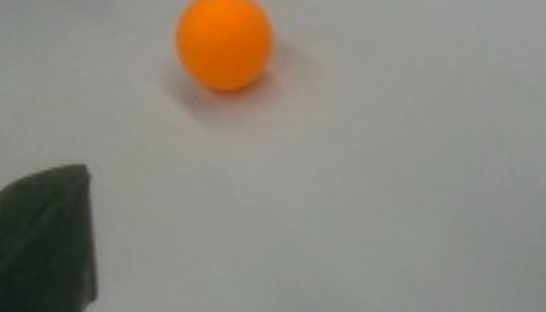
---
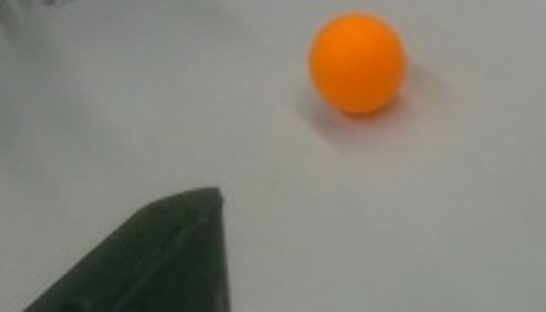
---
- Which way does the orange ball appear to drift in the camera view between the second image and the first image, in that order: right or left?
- Left
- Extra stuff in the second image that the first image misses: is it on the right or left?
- Left
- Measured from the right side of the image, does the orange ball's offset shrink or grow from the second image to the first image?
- Grow
